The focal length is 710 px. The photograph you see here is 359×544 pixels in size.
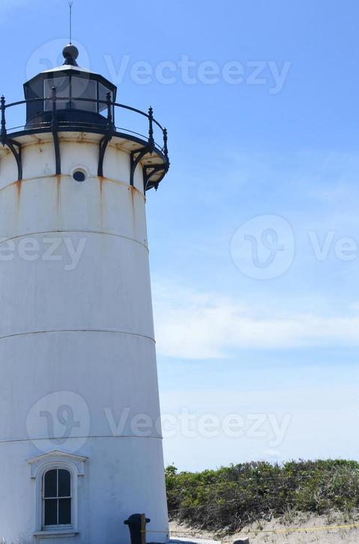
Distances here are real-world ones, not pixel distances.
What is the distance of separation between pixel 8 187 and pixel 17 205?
0.63 metres

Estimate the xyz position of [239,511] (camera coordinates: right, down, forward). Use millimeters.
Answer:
(1728, 6911, 20563)

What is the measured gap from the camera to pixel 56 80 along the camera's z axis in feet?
57.7

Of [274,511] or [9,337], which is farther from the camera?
[274,511]

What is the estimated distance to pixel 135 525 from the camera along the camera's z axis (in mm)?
14836

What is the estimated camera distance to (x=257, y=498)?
2059cm

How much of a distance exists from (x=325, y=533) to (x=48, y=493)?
6930 mm

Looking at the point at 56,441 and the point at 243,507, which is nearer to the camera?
the point at 56,441

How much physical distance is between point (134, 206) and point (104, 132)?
6.79ft

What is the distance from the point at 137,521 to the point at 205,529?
6722 mm

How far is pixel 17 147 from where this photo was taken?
676 inches

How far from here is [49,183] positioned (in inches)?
665

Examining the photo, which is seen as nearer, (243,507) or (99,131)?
(99,131)

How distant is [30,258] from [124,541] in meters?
6.62

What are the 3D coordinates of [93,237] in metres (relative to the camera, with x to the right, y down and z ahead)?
(-2.03, -0.82, 16.83)

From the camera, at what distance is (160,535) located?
16.1m

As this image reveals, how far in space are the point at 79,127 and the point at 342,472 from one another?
1239 centimetres

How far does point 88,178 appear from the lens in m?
17.1

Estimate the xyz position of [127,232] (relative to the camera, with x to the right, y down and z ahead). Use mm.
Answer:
(-1270, -964, 17454)

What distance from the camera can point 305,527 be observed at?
18.3m

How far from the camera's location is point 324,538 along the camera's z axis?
673 inches
